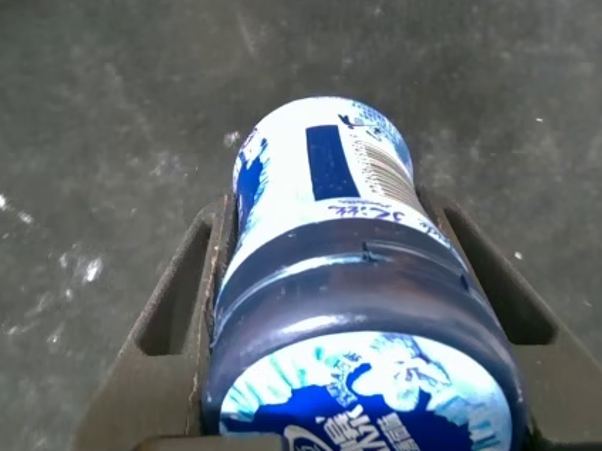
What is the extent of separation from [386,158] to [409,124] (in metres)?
0.069

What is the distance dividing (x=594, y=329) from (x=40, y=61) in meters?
0.236

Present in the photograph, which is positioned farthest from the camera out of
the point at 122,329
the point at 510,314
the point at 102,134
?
the point at 122,329

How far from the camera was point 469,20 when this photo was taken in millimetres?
153

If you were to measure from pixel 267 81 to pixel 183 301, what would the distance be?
3.34 inches

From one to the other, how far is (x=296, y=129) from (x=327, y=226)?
0.043 meters

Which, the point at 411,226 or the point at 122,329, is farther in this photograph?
the point at 122,329

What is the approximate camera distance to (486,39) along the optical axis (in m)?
0.156

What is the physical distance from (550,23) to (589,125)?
4.1cm

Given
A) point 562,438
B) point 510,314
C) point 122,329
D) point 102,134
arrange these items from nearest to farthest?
point 562,438 < point 510,314 < point 102,134 < point 122,329

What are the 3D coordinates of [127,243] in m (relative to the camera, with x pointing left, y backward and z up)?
(0.058, -0.152, -0.006)

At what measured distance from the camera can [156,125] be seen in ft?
0.468

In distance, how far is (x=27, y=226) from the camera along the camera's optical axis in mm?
144

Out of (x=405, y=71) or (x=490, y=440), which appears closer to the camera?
(x=490, y=440)

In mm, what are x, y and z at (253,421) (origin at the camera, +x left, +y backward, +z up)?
(6, -60, -26)

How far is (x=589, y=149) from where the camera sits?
17.5 centimetres

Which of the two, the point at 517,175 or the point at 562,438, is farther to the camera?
the point at 517,175

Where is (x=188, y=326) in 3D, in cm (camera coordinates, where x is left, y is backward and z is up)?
(2.0, -8.1, -1.8)

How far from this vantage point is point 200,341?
0.255 feet

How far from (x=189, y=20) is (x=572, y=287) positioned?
18.0 cm

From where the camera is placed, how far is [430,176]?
16.6 centimetres

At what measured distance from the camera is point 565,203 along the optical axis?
0.180m

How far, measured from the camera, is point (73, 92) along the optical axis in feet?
0.444
